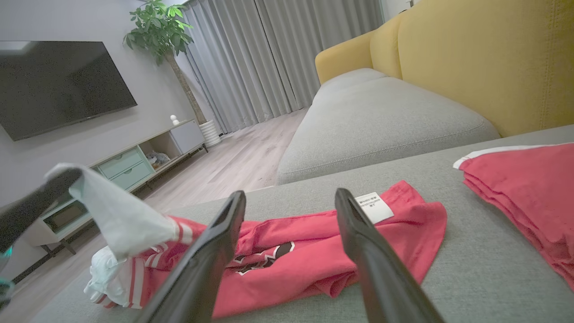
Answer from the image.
Question: I'd like the distance from the camera to the point at (444, 63).
Answer: 2.4 feet

Question: Can you estimate how far the point at (156, 67) is from the point at (429, 244)?
Answer: 12.3 feet

Question: Now determine: the point at (213, 104) or the point at (445, 261), which is farther from the camera?
Answer: the point at (213, 104)

Question: the depth at the point at (429, 244)?
Answer: 0.6 feet

Question: Guess how far the point at (156, 67) is from the lens.
Answer: 9.8 feet

